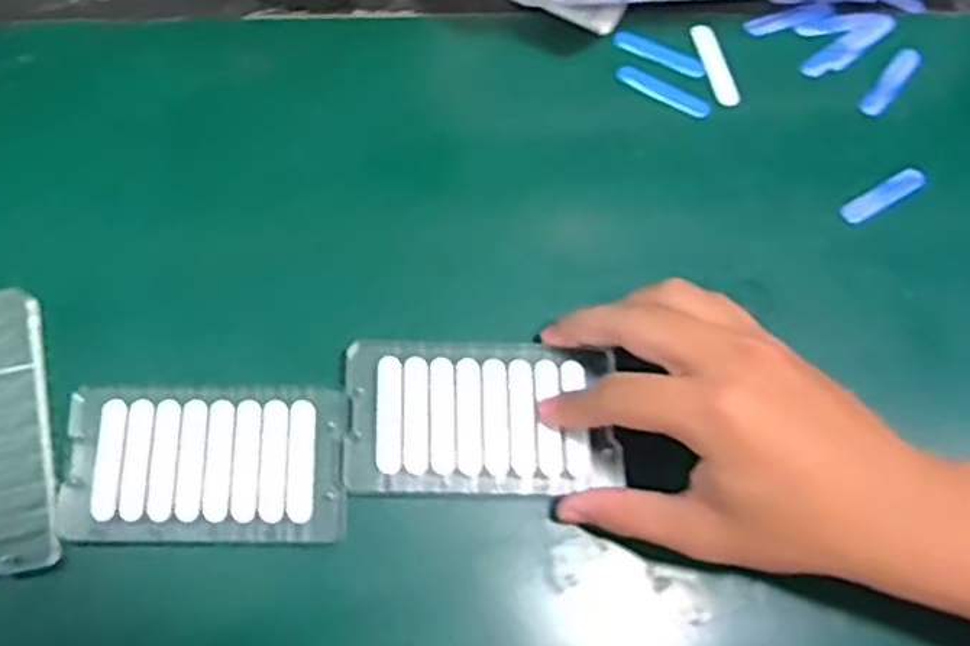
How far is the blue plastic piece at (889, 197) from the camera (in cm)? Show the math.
Opposite edges: (843, 221), (924, 173)
Physical size ≈ 4.9 cm
Apparent size = √((924 - 843)² + (221 - 173)²) = 94 px
Focal length ≈ 850 px
Depth = focal length · physical size / apparent size = 850 · 4.9 / 94 = 44.3 cm
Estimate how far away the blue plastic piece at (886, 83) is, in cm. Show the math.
Opposite edges: (916, 50), (865, 116)
Physical size ≈ 4.5 cm
Apparent size = √((916 - 865)² + (116 - 50)²) = 83 px
Depth = focal length · physical size / apparent size = 850 · 4.5 / 83 = 46.1 cm
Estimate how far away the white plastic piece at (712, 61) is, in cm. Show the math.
Opposite edges: (698, 24), (732, 108)
Physical size ≈ 4.9 cm
Apparent size = √((732 - 698)² + (108 - 24)²) = 91 px
Depth = focal length · physical size / apparent size = 850 · 4.9 / 91 = 45.8 cm
